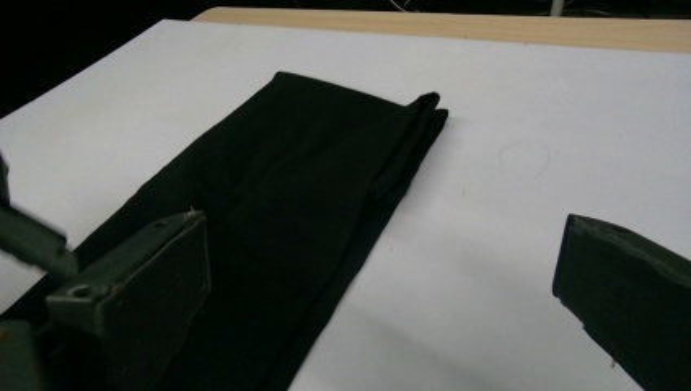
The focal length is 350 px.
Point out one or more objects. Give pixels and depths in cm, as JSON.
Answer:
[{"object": "black cloth", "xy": [316, 186], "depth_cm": 25.5}]

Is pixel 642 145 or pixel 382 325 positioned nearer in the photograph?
pixel 382 325

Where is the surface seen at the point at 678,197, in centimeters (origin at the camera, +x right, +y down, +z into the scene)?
(17.9, 0.1, 18.8)

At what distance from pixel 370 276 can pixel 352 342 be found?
1.51 inches

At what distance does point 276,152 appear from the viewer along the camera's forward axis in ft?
0.961

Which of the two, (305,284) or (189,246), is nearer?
(189,246)

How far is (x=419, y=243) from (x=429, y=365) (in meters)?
0.068

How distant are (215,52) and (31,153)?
247 millimetres

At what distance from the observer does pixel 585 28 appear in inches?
13.78

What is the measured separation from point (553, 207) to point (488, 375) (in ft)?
0.340

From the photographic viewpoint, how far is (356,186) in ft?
0.769

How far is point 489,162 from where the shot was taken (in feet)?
0.777

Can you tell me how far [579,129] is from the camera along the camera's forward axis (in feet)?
0.775

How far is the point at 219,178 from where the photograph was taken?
0.939ft

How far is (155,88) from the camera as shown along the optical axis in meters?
0.443

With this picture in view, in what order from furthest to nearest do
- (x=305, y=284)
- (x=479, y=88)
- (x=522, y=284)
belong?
1. (x=479, y=88)
2. (x=305, y=284)
3. (x=522, y=284)

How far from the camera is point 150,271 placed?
6.4cm

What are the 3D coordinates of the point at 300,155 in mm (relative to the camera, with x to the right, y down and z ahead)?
(-35, -33, 284)
